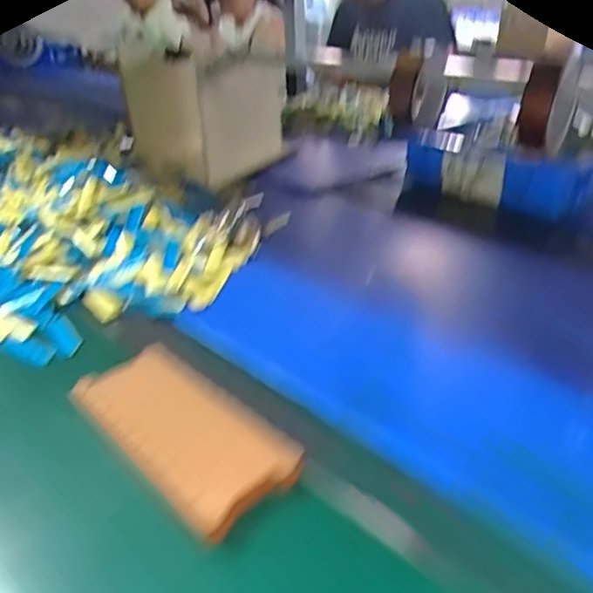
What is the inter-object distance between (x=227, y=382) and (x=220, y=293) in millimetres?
95

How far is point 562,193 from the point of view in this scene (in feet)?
2.529

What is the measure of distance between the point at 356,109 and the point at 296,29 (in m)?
0.322

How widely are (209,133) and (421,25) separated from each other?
4.282 feet

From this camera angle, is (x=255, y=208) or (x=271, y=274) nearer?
(x=271, y=274)

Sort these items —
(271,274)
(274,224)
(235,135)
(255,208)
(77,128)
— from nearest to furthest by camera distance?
1. (271,274)
2. (274,224)
3. (255,208)
4. (235,135)
5. (77,128)

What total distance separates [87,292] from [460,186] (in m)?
0.573

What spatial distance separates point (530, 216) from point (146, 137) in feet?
2.043

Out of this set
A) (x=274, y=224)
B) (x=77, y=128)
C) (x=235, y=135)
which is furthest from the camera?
(x=77, y=128)

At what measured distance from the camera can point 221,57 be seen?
0.890 meters

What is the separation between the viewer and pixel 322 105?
138.8 cm

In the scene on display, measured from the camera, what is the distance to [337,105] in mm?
1393

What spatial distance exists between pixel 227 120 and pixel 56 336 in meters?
0.514

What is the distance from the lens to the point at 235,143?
0.964 m

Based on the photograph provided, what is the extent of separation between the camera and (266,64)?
1010 millimetres

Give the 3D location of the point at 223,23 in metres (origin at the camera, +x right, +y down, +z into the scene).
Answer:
(-0.336, -1.256, 2.570)

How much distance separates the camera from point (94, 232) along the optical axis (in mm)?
722

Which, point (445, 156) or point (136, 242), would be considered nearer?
point (136, 242)

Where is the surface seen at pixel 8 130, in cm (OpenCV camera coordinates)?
(-68.6, -39.6, 132.8)

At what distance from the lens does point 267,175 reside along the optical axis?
3.349 feet

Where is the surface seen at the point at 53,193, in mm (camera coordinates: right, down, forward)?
(-377, -160, 866)

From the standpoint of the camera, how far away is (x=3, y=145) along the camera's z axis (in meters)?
1.391

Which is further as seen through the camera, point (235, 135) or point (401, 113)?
point (235, 135)
